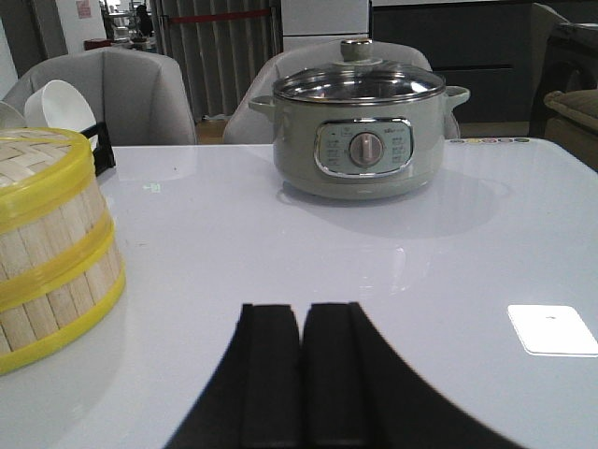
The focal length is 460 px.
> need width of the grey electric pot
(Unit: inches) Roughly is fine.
10 in
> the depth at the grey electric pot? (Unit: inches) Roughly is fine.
21 in
